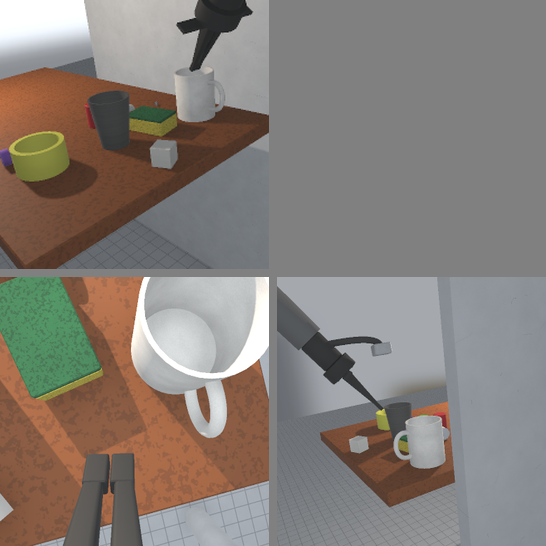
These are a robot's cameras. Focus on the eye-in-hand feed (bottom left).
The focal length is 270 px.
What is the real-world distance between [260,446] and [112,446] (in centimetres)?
13.5

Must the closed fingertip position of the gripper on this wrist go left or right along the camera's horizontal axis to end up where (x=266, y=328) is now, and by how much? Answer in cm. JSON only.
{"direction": "right", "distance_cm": 8.7}

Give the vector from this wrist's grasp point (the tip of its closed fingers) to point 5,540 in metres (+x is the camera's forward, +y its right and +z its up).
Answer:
(0.117, -0.098, -0.087)

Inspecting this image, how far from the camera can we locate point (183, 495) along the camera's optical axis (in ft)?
0.791

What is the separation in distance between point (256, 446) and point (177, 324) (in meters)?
0.132

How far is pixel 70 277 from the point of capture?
0.241 meters

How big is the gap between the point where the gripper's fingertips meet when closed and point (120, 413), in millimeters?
126

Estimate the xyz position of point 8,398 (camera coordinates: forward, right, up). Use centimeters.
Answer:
(23.5, -10.6, 1.1)

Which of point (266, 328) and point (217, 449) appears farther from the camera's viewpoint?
point (217, 449)

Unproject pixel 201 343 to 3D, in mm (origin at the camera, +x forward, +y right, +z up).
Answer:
(242, 60, 61)

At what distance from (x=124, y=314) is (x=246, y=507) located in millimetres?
1078

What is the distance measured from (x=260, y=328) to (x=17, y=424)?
0.655 feet

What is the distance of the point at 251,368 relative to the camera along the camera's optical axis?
9.76 inches

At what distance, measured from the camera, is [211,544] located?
0.791 m

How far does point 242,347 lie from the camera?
0.184 meters

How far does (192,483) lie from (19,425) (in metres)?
0.158

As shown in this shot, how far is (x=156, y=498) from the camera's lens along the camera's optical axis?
9.44 inches

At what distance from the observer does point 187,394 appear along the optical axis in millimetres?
217

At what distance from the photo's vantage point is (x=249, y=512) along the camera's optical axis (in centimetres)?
109.1

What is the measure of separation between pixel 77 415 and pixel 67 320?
0.078 metres

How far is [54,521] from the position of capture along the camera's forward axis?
0.769ft

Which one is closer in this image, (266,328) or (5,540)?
(266,328)

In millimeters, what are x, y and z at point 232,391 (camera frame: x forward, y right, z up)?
(246, 89, 18)
